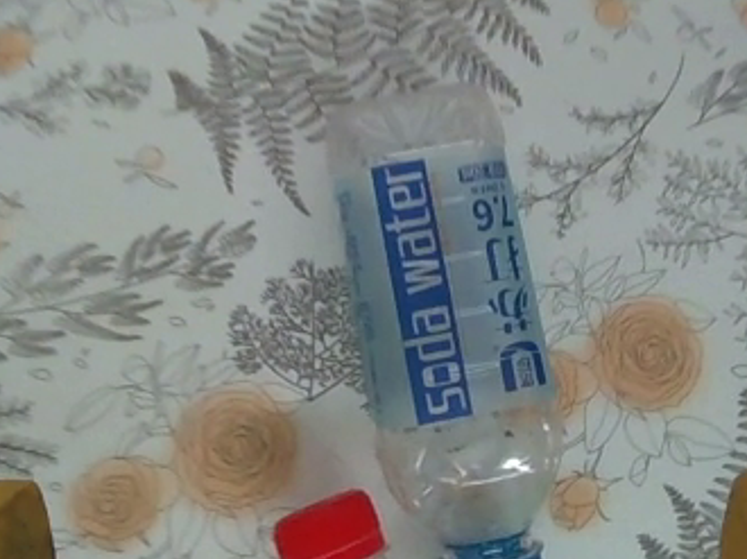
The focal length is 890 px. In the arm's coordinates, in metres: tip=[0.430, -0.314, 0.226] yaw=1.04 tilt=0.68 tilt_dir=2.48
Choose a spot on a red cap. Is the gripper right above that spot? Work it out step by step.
Red cap: pixel (329, 537)
Where the gripper would land: (322, 439)
Error right in the image ≈ 0.000 m
Error up in the image ≈ -0.026 m
Image right, in the arm's axes = (cos(yaw), sin(yaw)) = (cos(1.04), sin(1.04)) = (0.506, 0.862)
Image up, in the arm's axes = (-sin(yaw), cos(yaw)) = (-0.862, 0.506)
Move = error right * image right + error up * image up = 0.000 * (0.506, 0.862) + (-0.026) * (-0.862, 0.506) = (0.022, -0.013) m
New position = tip + move = (0.430, -0.314) + (0.022, -0.013) = (0.452, -0.327) m
Length of the move = sqrt(0.022^2 + (-0.013)^2) = 0.026 m
Lined up (within 0.02 m)? 0.026 >= 0.02, so no
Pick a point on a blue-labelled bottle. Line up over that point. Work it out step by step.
Blue-labelled bottle: pixel (447, 306)
Where the gripper would land: (322, 439)
Error right in the image ≈ 0.033 m
Error up in the image ≈ 0.039 m
Image right, in the arm's axes = (cos(yaw), sin(yaw)) = (cos(1.04), sin(1.04)) = (0.506, 0.862)
Image up, in the arm's axes = (-sin(yaw), cos(yaw)) = (-0.862, 0.506)
Move = error right * image right + error up * image up = 0.033 * (0.506, 0.862) + 0.039 * (-0.862, 0.506) = (-0.017, 0.048) m
New position = tip + move = (0.430, -0.314) + (-0.017, 0.048) = (0.413, -0.266) m
Length of the move = sqrt((-0.017)^2 + 0.048^2) = 0.051 m
Already lined up (within 0.02 m)? 0.051 >= 0.02, so no
